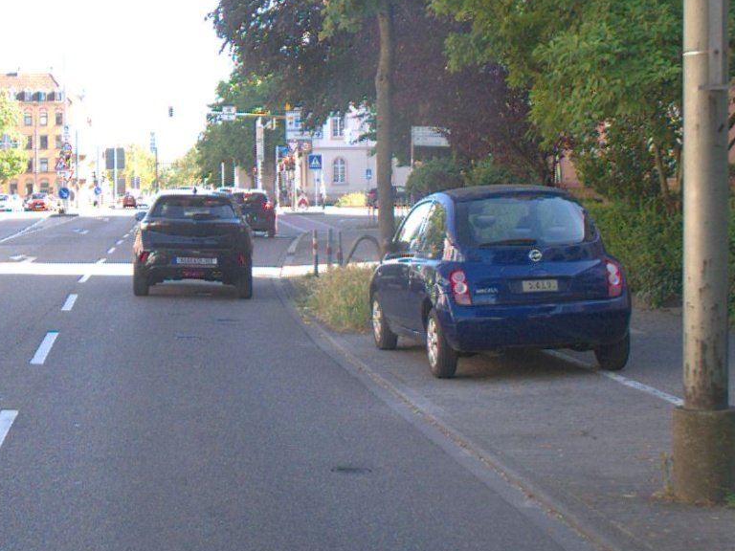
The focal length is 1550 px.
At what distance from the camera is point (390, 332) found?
15.3 m

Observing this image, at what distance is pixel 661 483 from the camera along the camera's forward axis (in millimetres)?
8518

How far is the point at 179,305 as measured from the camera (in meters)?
20.8

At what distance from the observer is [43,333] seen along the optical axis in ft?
54.8

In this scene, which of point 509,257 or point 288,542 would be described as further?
point 509,257

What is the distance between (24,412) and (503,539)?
4482mm

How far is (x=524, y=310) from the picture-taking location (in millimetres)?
12779

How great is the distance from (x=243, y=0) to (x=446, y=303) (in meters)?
36.8

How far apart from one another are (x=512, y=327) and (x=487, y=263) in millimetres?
545

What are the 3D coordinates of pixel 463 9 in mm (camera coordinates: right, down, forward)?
(1369, -3643, 22383)

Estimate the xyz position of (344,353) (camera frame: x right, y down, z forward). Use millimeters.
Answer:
(-241, 731, 15374)

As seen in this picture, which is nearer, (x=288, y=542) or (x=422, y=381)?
(x=288, y=542)

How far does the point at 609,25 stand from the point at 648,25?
40cm

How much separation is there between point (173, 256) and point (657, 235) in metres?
6.58

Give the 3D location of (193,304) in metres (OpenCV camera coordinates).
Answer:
(-2.40, 0.40, 21.28)

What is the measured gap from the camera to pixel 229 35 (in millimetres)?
49449

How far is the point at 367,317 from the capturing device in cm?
1775

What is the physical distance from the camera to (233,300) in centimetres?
2222

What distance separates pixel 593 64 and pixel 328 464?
852 centimetres

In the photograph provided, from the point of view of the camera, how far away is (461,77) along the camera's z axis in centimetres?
2641
